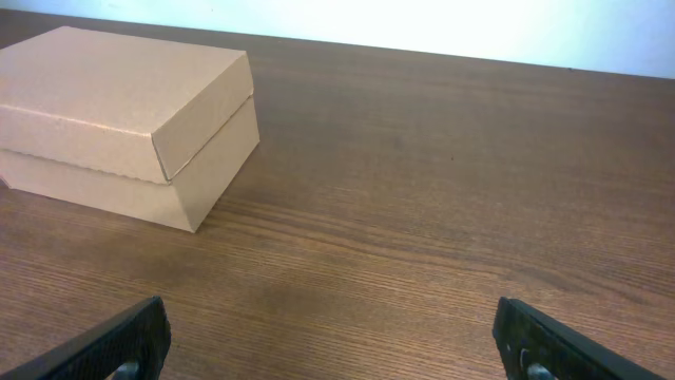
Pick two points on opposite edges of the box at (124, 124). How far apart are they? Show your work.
Physical span: about 16.0 cm
Edges: (113, 211), (137, 36)
Span in pixels = sqrt((137 - 113)^2 + (211 - 36)^2) = 177 px
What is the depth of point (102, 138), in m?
0.23
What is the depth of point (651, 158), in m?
0.37
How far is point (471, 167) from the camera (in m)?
0.35
